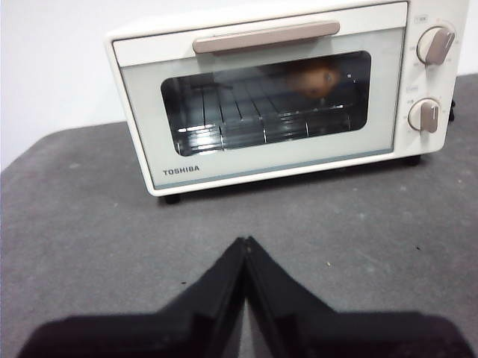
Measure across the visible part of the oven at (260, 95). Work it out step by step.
Real span ≈ 35.6 cm
Opposite edges: (126, 117), (457, 64)
Span in pixels = √((457 - 126)² + (117 - 64)²) = 335 px
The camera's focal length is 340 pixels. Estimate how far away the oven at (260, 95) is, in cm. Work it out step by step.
Distance = focal length × real span / span in pixels = 340 × 35.6 / 335 = 36.1 cm
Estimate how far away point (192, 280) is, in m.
0.312
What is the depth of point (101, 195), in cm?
47.3
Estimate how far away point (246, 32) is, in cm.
32.2
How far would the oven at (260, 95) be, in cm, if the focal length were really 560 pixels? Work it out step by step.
Distance = focal length × real span / span in pixels = 560 × 35.6 / 335 = 59.5 cm
